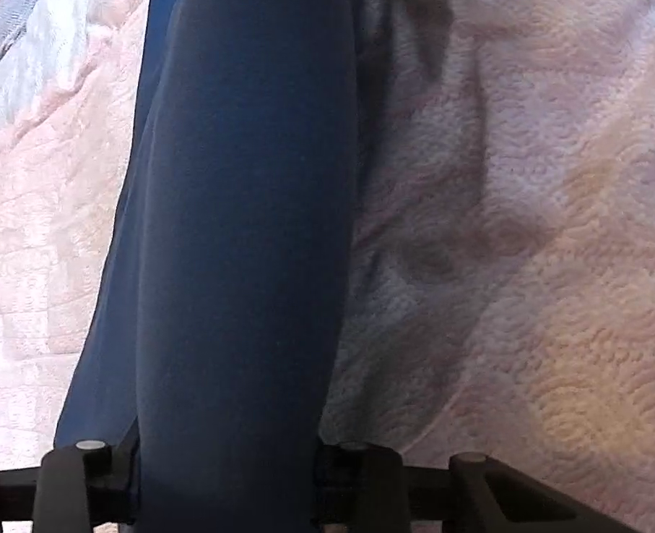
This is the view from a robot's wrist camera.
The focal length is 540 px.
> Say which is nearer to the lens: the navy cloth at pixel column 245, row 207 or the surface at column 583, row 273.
the navy cloth at pixel column 245, row 207
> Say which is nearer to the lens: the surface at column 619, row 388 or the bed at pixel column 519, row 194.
the surface at column 619, row 388
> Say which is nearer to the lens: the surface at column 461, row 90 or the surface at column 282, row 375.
the surface at column 282, row 375
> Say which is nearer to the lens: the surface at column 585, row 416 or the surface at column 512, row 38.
the surface at column 585, row 416
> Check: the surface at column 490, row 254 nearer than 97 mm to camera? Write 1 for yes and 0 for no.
0
